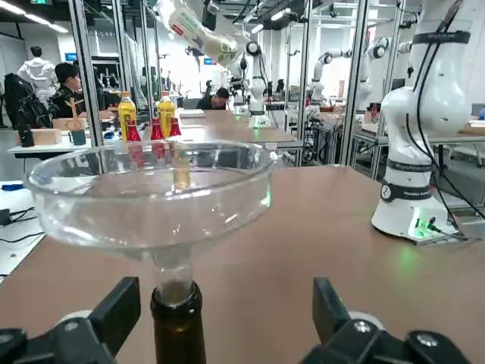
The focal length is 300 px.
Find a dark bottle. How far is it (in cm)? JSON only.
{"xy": [178, 325], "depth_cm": 16.2}
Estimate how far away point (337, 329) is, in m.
0.103
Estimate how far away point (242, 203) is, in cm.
12.8
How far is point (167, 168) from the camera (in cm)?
21.5
